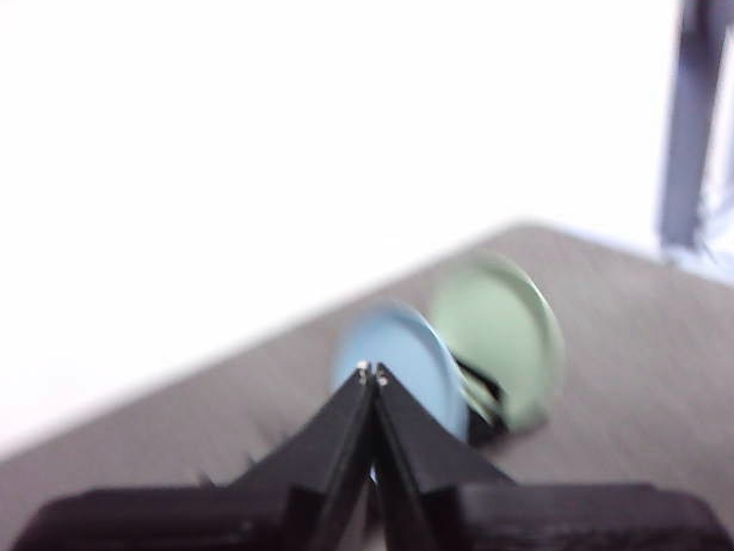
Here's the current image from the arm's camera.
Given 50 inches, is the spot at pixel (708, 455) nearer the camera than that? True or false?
True

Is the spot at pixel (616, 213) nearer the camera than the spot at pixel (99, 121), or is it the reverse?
spot at pixel (99, 121)

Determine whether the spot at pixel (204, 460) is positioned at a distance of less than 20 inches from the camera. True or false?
False

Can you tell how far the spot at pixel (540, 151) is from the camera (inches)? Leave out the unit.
48.6

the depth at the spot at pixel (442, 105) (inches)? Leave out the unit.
40.2

